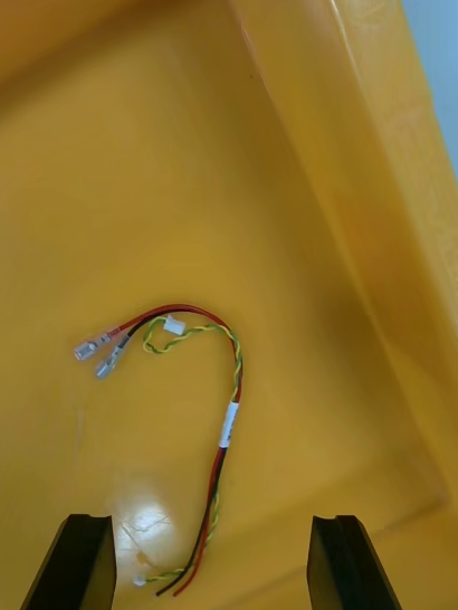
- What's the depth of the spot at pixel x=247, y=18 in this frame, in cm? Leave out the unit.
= 15.7
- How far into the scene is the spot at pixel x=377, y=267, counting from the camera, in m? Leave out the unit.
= 0.169
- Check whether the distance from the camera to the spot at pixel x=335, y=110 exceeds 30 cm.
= No.
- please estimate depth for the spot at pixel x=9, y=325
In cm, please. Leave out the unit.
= 18.1
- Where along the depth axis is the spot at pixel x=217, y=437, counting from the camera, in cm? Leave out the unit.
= 20.7
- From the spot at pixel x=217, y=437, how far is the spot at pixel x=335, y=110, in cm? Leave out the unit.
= 14.6
